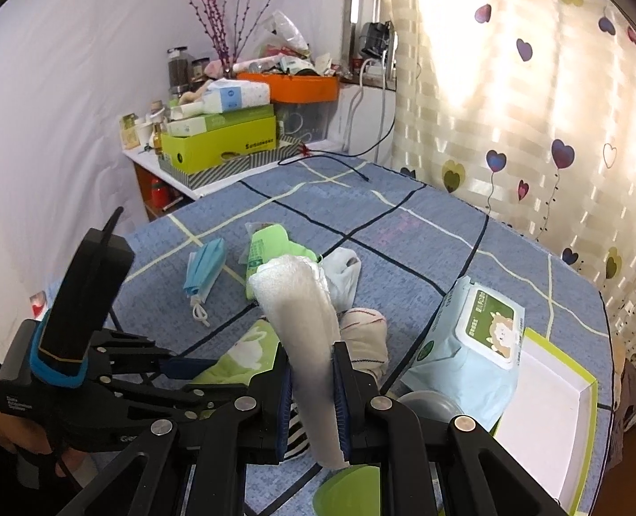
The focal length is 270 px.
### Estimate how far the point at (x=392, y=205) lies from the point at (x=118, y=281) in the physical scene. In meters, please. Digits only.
0.468

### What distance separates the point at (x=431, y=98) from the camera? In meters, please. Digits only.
0.511

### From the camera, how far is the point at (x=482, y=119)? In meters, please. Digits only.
0.450

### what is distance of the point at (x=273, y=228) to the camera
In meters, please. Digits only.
0.346

